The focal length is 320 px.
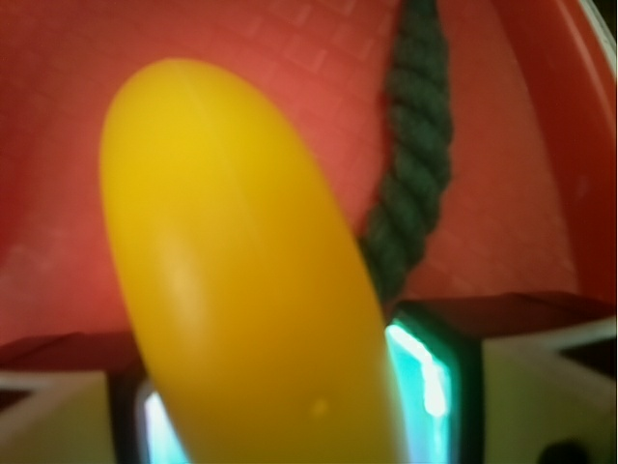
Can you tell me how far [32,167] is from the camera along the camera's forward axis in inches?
2.84

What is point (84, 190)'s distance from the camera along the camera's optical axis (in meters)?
0.074

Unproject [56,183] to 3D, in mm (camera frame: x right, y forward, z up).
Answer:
(-57, 73, 13)

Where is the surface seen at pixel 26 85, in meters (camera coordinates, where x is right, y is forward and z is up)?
(-0.066, 0.072, 0.038)

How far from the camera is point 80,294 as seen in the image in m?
0.073

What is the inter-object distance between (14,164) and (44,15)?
1.56 inches

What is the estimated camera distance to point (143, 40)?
7.5 centimetres

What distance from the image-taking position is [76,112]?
0.241 ft

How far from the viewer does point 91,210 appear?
0.242ft

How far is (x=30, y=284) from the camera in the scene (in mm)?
72

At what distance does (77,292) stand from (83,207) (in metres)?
0.020

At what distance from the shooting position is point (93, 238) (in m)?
0.074

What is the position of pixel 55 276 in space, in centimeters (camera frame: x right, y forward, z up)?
(-5.7, 7.2, -1.0)

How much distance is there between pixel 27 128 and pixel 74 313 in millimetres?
47

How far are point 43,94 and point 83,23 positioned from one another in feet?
0.068

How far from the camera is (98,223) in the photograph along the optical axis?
7.4 cm

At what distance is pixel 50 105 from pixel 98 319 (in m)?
0.053
